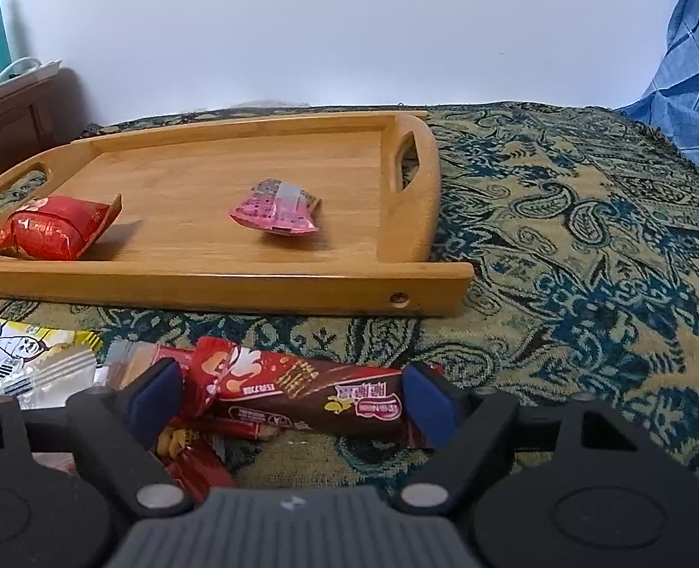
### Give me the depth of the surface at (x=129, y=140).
16 in.

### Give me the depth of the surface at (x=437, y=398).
4 in.

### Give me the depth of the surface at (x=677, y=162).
15 in.

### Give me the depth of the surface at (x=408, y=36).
22 in.

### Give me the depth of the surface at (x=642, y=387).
6 in.

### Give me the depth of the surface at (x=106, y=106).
25 in.

